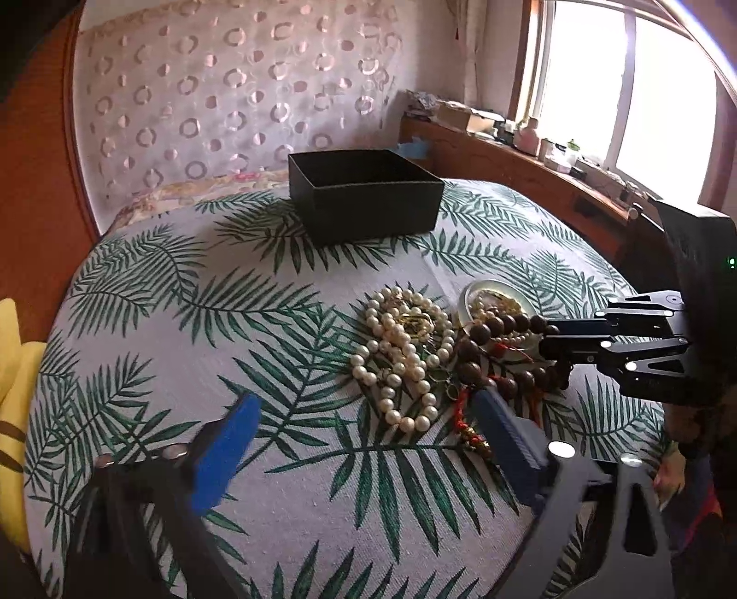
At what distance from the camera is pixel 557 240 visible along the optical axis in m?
0.318

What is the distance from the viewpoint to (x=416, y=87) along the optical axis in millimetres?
1698

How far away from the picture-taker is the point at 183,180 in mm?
1503

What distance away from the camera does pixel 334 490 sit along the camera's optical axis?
4.33 inches

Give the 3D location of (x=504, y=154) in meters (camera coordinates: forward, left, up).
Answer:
(1.225, -0.735, 0.856)

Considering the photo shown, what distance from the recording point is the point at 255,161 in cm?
167.6

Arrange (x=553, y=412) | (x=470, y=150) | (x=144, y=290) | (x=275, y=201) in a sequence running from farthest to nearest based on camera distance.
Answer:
1. (x=470, y=150)
2. (x=275, y=201)
3. (x=144, y=290)
4. (x=553, y=412)

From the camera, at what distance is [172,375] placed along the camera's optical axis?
0.455 ft

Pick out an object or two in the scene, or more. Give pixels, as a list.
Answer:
- pearl necklace [406,349]

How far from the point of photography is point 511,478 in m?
0.067

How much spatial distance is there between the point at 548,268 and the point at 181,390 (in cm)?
34.2

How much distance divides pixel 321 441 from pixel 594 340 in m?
0.174

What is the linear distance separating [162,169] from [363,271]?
2038 millimetres

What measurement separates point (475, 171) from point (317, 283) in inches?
64.50

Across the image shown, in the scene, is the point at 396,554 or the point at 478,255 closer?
the point at 396,554

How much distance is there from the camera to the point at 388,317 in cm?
17.9

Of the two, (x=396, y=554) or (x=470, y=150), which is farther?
(x=470, y=150)

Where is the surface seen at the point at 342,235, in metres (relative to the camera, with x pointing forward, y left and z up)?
(0.239, 0.022, 0.068)
